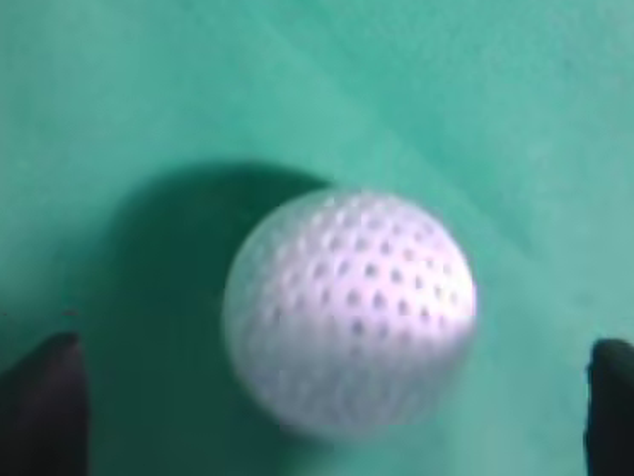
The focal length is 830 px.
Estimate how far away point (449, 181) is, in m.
0.169
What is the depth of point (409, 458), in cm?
17.5
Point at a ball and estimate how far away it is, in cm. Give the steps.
Position in the image: (351, 299)
Edge pixels: (224, 315), (476, 315)
Apparent span = 476 - 224 = 252 px
Physical span ≈ 4.3 cm
Distance from the camera = focal length * physical span / apparent span = 830 * 4.3 / 252 = 14.2 cm
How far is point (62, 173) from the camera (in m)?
0.175
